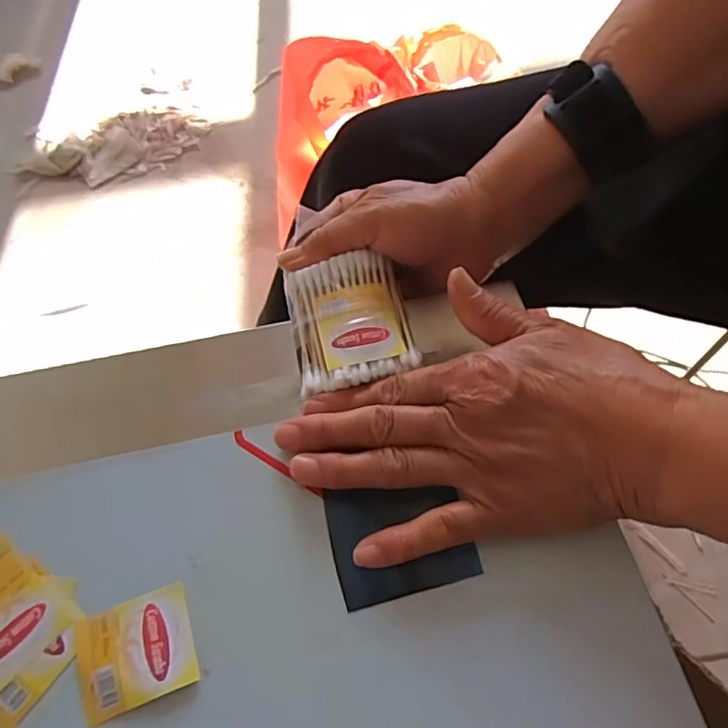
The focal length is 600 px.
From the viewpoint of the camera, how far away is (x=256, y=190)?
1.003 meters

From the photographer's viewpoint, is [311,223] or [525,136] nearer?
[525,136]

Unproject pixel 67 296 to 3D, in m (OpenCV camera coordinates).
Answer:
(-0.443, -0.101, 0.905)

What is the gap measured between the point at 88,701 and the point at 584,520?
206 millimetres

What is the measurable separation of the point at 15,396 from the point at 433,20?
2359 mm

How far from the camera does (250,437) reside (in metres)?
0.290

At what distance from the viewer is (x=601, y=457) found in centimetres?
23.5

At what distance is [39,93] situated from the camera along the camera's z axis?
3.802 ft

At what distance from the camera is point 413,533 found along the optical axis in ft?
0.823

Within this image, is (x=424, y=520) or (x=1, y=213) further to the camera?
(x=1, y=213)

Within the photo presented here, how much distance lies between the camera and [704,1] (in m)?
0.258

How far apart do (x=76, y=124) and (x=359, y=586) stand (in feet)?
3.522

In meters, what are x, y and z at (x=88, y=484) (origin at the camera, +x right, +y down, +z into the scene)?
(-0.126, 0.055, 0.279)

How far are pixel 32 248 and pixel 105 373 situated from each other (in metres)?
0.773

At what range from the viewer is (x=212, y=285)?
3.083 ft

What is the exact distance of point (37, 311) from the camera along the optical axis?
0.887m

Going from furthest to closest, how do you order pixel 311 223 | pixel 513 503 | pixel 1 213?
pixel 1 213 > pixel 311 223 > pixel 513 503

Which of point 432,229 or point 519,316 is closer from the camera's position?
point 519,316

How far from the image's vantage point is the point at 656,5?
26.9 centimetres

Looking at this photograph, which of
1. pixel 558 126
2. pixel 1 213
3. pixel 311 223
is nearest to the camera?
pixel 558 126

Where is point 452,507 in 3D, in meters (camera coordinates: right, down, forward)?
(0.038, 0.060, 0.253)

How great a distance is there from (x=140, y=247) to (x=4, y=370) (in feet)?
0.886
